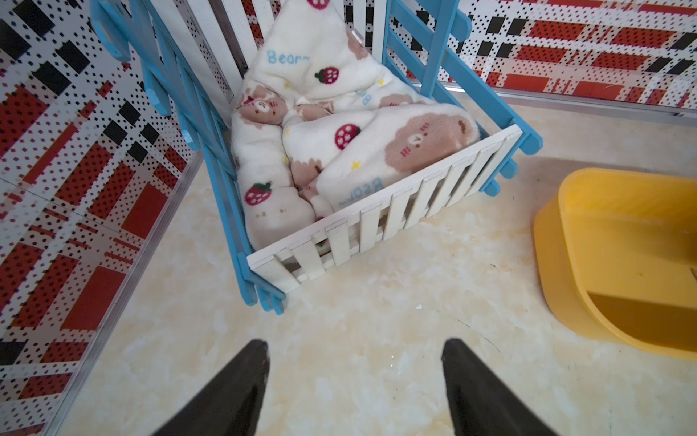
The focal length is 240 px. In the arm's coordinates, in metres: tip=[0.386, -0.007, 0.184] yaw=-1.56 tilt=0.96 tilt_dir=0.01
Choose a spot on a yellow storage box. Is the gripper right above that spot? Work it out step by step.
Yellow storage box: pixel (615, 229)
Going straight down, the gripper lands at: (352, 355)
Gap right in the picture: about 0.316 m
Gap up in the picture: about 0.123 m
Picture right, in the arm's axes = (cos(yaw), sin(yaw)) = (cos(-1.56), sin(-1.56)) = (0.011, -1.000)
Picture up, in the arm's axes = (-sin(yaw), cos(yaw)) = (1.000, 0.011)
Move = gap right * picture right + gap up * picture up = 0.316 * (0.011, -1.000) + 0.123 * (1.000, 0.011) = (0.126, -0.315) m
Target = tip + move = (0.386, -0.007) + (0.126, -0.315) = (0.512, -0.322) m
Length of the move = sqrt(0.126^2 + (-0.315)^2) = 0.339 m
Lined up (within 0.02 m)? 0.339 >= 0.02, so no
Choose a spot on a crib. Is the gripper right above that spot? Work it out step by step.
Crib: pixel (272, 270)
Going straight down, the gripper lands at: (352, 355)
Gap right in the picture: about -0.067 m
Gap up in the picture: about 0.059 m
Picture right, in the arm's axes = (cos(yaw), sin(yaw)) = (cos(-1.56), sin(-1.56)) = (0.011, -1.000)
Picture up, in the arm's axes = (-sin(yaw), cos(yaw)) = (1.000, 0.011)
Move = gap right * picture right + gap up * picture up = -0.067 * (0.011, -1.000) + 0.059 * (1.000, 0.011) = (0.058, 0.068) m
Target = tip + move = (0.386, -0.007) + (0.058, 0.068) = (0.444, 0.061) m
Length of the move = sqrt(0.058^2 + 0.068^2) = 0.089 m
Lined up (within 0.02 m)? 0.089 >= 0.02, so no
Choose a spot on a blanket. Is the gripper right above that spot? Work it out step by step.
Blanket: pixel (335, 129)
Going straight down, the gripper lands at: (352, 355)
Gap right in the picture: about -0.019 m
Gap up in the picture: about 0.211 m
Picture right, in the arm's axes = (cos(yaw), sin(yaw)) = (cos(-1.56), sin(-1.56)) = (0.011, -1.000)
Picture up, in the arm's axes = (-sin(yaw), cos(yaw)) = (1.000, 0.011)
Move = gap right * picture right + gap up * picture up = -0.019 * (0.011, -1.000) + 0.211 * (1.000, 0.011) = (0.211, 0.021) m
Target = tip + move = (0.386, -0.007) + (0.211, 0.021) = (0.597, 0.014) m
Length of the move = sqrt(0.211^2 + 0.021^2) = 0.212 m
Lined up (within 0.02 m)? 0.212 >= 0.02, so no
